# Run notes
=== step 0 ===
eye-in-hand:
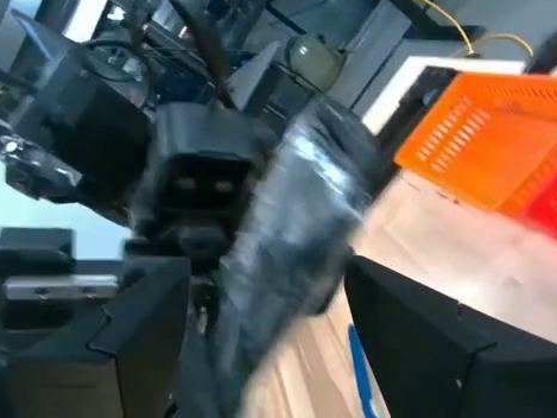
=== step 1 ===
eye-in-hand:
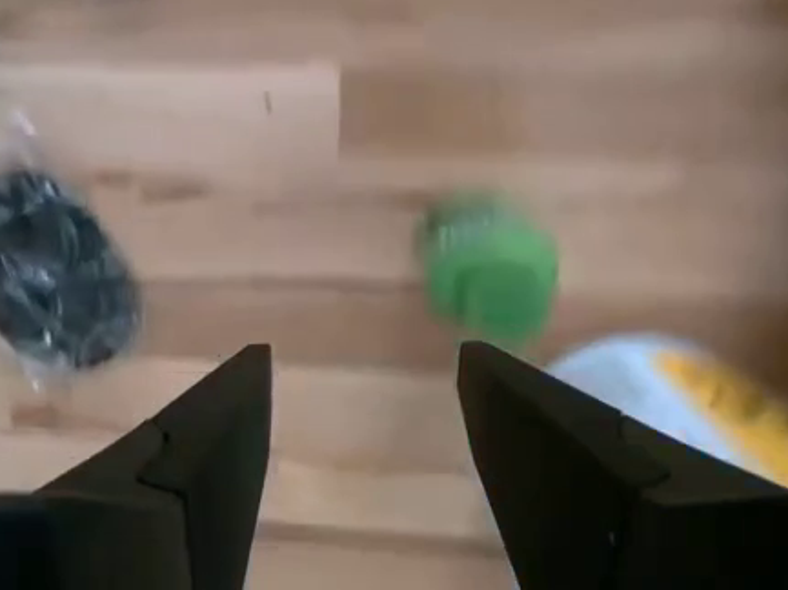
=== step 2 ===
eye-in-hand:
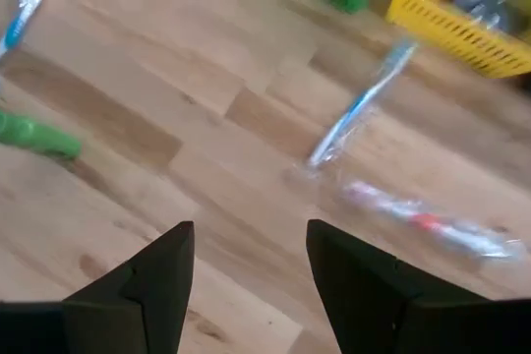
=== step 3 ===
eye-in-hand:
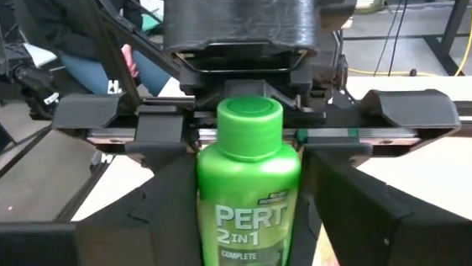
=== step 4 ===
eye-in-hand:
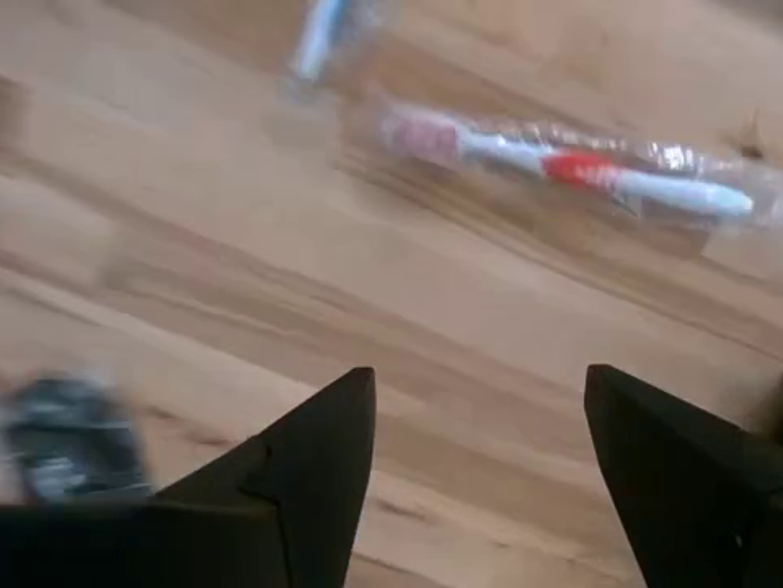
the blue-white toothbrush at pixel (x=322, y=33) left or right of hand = left
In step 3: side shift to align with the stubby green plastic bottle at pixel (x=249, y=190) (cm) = 0.5 to the left
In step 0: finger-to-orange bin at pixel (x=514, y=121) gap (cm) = 38.0
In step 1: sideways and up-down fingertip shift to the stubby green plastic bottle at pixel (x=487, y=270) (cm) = 3.3 to the right, then 0.0 up
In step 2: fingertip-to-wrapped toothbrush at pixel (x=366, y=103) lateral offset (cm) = 13.2 to the right
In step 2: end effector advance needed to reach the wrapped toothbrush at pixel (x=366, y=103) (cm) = 23.3
